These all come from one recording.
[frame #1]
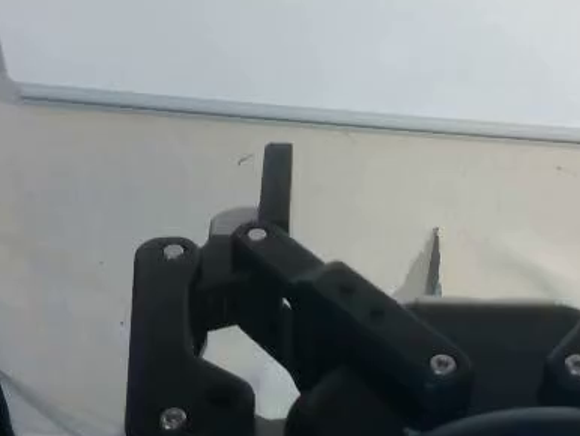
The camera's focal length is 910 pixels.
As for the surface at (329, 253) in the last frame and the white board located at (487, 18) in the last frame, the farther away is the surface at (329, 253) in the last frame.
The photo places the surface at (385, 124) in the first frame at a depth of 62 cm.
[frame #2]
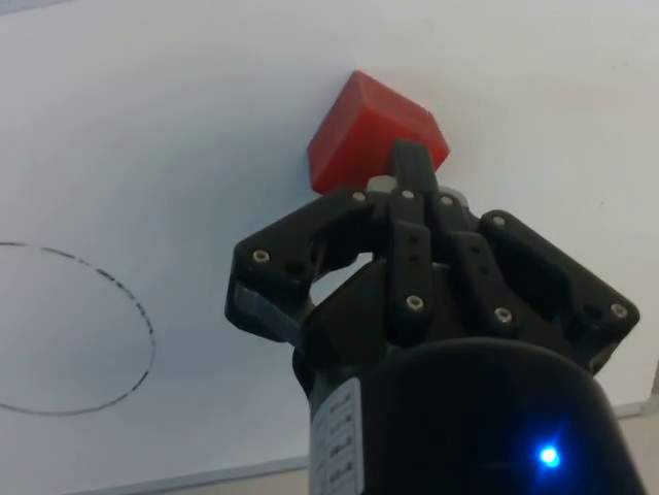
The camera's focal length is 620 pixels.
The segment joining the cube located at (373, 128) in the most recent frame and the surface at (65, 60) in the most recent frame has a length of 16 cm.
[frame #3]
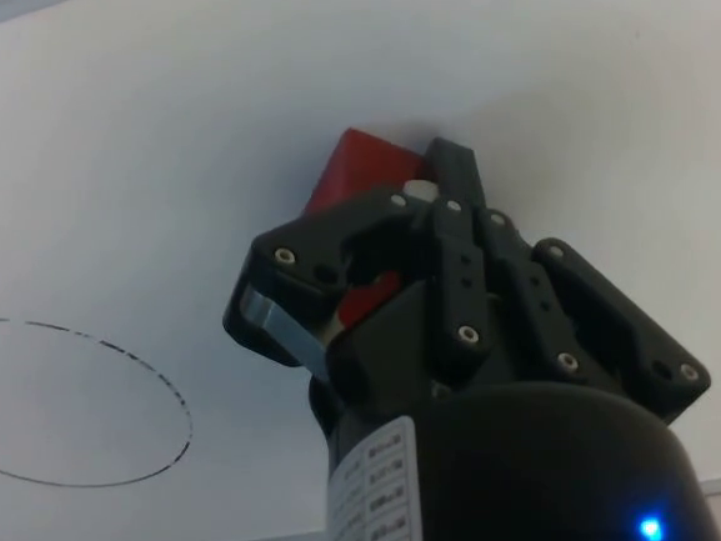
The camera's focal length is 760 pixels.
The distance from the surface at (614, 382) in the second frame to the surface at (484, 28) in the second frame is 30 cm.
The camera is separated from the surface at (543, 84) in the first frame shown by 59 cm.
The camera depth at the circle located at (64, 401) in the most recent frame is 39 cm.
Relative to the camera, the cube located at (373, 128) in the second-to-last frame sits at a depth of 28 cm.
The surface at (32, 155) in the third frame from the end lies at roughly 67 cm from the camera.
